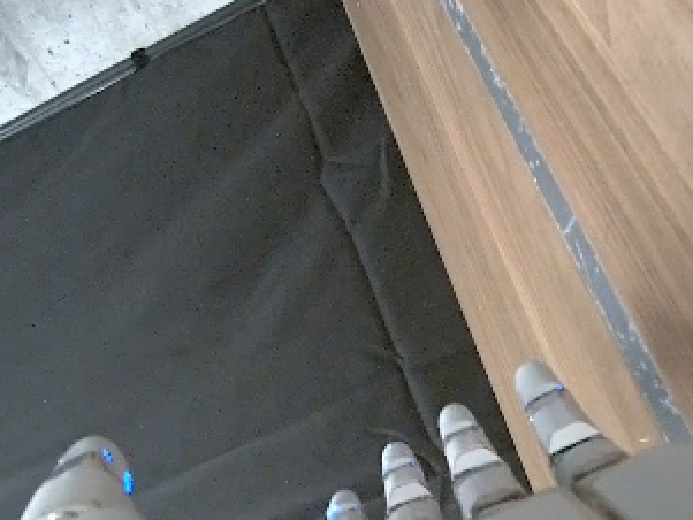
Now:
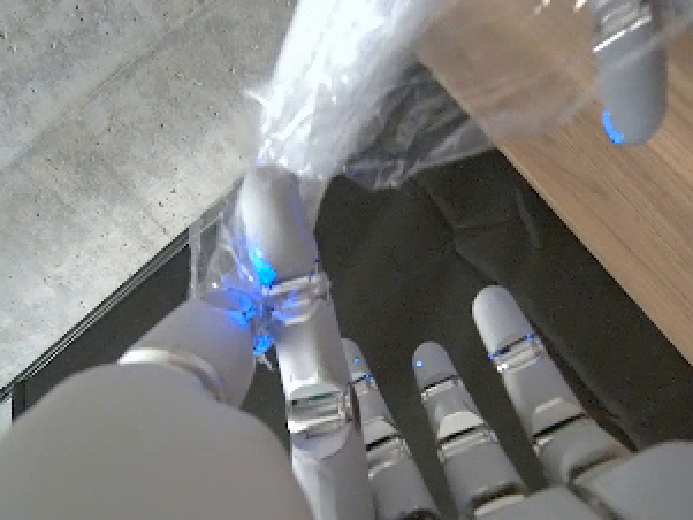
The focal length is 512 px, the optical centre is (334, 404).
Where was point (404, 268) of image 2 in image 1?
[270, 184]
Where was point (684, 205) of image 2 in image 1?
[458, 180]
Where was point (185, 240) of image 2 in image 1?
[71, 98]
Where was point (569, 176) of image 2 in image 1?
[410, 133]
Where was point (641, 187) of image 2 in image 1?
[440, 156]
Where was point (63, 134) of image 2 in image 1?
out of view
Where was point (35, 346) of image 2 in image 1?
out of view
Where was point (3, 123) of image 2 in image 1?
out of view
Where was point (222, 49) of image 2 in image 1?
out of view
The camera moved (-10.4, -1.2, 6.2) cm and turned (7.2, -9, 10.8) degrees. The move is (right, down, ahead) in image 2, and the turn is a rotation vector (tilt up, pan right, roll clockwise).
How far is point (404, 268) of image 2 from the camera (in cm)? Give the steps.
In image 1: (270, 184)
Lens distortion: small, but non-square pixels can throw off triangulation
Estimated depth ≈ 64.3 cm
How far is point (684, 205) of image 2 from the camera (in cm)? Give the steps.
In image 1: (458, 180)
Lens distortion: small, but non-square pixels can throw off triangulation
Estimated depth ≈ 35.1 cm
